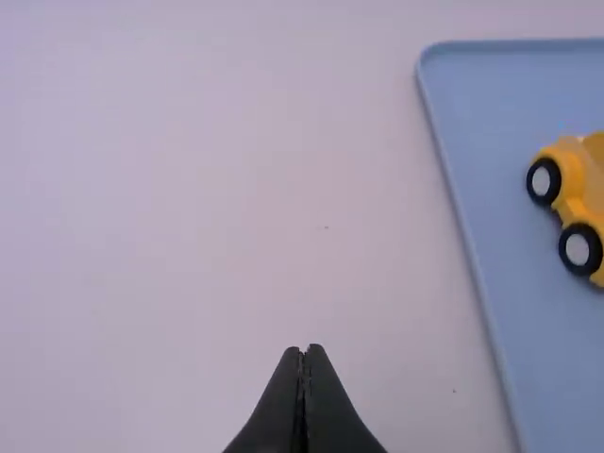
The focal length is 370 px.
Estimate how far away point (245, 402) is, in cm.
17.9
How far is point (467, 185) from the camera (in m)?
0.242
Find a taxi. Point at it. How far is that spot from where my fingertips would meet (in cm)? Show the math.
Where the fingertips would meet: at (305, 366), depth ~ 9.5 cm
Taxi: at (577, 204), depth ~ 21.0 cm
Ahead = object depth - fingertip depth = 21.0 - 9.5 = 11.5 cm
Right of the fingertips ~ 15.6 cm
Down from the fingertips ~ -5.0 cm
Distance = sqrt(ahead**2 + right**2 + down**2) = sqrt(11.5**2 + 15.6**2 + (-5.0)**2) = 20.0 cm
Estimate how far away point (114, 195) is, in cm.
24.7
